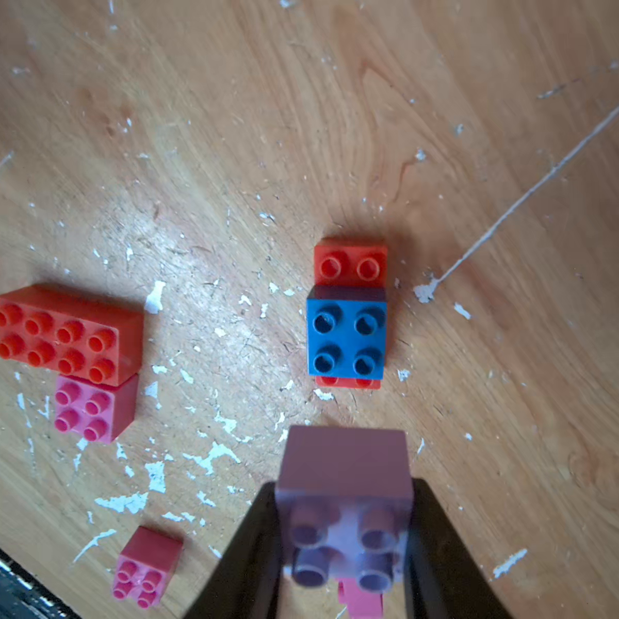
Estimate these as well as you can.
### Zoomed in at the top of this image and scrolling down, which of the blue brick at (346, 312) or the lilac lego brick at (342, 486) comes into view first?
the blue brick

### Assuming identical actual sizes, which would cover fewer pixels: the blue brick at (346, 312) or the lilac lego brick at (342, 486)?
the blue brick

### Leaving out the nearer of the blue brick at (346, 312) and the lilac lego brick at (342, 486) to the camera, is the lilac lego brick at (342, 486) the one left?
no

